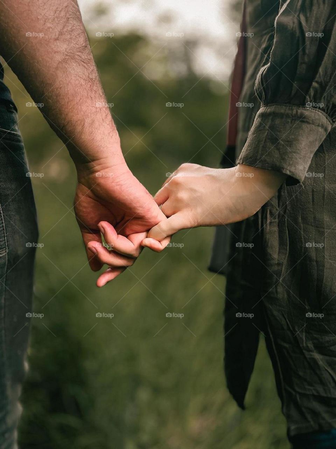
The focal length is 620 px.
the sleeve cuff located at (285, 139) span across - 125 millimeters
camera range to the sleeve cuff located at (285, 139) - 763 millimeters
